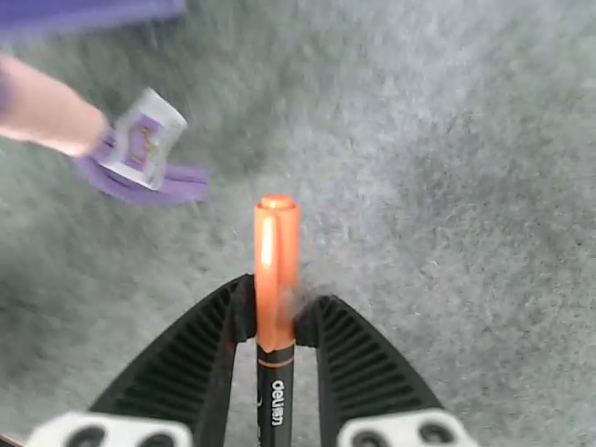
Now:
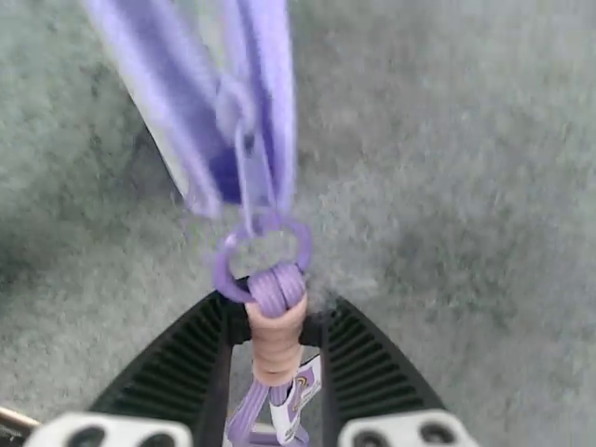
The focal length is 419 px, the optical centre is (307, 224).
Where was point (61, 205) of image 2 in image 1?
[69, 249]
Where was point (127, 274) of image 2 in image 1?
[134, 326]
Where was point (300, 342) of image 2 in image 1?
on the gripper
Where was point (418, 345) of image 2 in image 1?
hidden
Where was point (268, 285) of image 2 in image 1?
moved
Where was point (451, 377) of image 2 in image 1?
out of view
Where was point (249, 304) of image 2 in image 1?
moved
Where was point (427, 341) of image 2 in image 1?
hidden
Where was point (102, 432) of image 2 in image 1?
on the gripper
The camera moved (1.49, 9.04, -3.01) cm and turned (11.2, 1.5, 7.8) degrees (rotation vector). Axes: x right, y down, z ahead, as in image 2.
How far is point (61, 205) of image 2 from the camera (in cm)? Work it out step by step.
In image 1: (69, 249)
Lens distortion: small
Corrected for the turn = (69, 249) rotated by (-11.2, -1.5, -7.8) degrees = (56, 369)
Disparity in y = 369 - 205 = 164 px
Pixels from centre = 369 - 224 = 145 px
Depth = (focal length · move down - pixels from centre · move ahead) / disparity = (419 · 9.04 - 145 · (-3.01)) / 164 = (3787.76 - (-436.45)) / 164 = 4224.21 / 164 = 25.8 cm
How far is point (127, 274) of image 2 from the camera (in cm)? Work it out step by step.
In image 1: (134, 326)
Lens distortion: small
Corrected for the turn = (134, 326) rotated by (-11.2, -1.5, -7.8) degrees = (130, 446)
Disparity in y = 446 - 274 = 172 px
Pixels from centre = 446 - 224 = 222 px
Depth = (focal length · move down - pixels from centre · move ahead) / disparity = (419 · 9.04 - 222 · (-3.01)) / 172 = (3787.76 - (-668.22)) / 172 = 4455.98 / 172 = 25.9 cm
